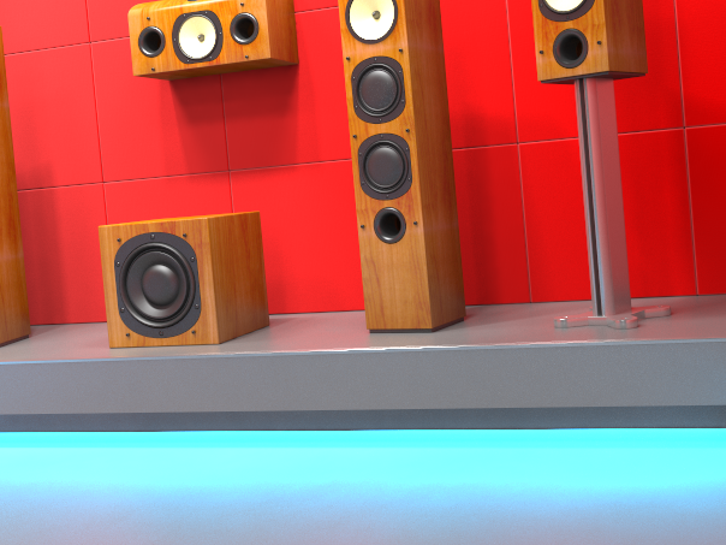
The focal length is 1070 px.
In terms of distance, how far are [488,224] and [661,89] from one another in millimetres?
665

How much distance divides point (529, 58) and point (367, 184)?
730 millimetres

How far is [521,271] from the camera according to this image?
3.34m

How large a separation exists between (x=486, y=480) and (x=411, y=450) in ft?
1.14

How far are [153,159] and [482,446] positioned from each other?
1.71m

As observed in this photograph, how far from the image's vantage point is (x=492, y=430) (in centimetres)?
280

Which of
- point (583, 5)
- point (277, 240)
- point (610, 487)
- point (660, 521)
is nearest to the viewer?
point (660, 521)

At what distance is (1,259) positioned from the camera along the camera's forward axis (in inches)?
135

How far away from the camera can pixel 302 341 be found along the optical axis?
295 cm

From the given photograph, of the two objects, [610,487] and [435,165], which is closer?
[610,487]

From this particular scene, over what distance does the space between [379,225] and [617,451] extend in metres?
0.89

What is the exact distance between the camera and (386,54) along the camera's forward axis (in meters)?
2.85

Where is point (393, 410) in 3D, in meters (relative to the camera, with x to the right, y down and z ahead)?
(0.08, 0.37, 2.90)

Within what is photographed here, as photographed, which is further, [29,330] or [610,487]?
[29,330]

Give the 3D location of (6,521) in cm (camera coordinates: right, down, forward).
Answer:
(-78, 54, 236)

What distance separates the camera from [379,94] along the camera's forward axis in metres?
2.87

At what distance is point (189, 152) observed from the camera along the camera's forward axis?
368 centimetres

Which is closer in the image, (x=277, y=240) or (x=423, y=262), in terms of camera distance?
(x=423, y=262)

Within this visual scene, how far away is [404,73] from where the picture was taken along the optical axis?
112 inches

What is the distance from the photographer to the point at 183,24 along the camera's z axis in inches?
133

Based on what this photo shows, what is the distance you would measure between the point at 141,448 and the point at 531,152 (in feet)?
4.77

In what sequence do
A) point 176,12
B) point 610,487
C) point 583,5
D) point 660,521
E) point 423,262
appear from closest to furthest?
point 660,521, point 610,487, point 583,5, point 423,262, point 176,12

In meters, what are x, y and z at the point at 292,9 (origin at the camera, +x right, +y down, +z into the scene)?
(-0.23, -0.87, 3.48)
